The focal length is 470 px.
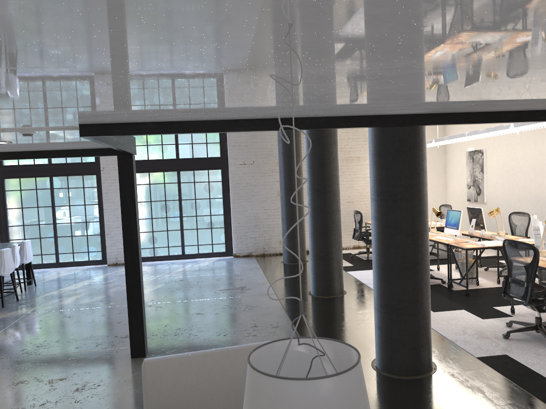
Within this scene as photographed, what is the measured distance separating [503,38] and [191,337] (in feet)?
16.4

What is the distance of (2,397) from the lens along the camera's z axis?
170 inches

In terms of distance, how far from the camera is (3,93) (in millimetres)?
2072

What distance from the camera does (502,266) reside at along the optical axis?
337 inches

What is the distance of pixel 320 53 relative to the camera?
1.65 metres

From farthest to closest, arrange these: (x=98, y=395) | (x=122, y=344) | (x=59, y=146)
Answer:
(x=122, y=344), (x=59, y=146), (x=98, y=395)

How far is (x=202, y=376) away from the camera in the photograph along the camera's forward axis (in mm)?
2878

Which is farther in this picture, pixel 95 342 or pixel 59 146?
pixel 95 342

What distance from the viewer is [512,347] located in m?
4.91

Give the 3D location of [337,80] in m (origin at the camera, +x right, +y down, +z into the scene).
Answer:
(0.29, -0.59, 2.11)

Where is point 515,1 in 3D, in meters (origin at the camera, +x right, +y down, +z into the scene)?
(0.63, -0.55, 1.23)

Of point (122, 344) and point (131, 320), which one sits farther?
point (122, 344)

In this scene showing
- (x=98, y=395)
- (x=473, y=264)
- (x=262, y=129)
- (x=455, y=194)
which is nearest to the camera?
(x=262, y=129)

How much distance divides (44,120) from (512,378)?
14.0ft

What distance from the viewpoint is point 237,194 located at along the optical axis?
38.1 feet

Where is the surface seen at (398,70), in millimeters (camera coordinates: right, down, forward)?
(520, -590, 1966)

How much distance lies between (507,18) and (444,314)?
540 centimetres

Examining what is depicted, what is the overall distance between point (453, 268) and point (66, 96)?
8.34m

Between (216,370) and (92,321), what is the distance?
14.3 feet

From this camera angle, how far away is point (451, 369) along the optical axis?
4.44 metres

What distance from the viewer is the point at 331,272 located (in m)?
7.37

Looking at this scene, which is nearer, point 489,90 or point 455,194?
point 489,90

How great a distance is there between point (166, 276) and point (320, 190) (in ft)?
13.5
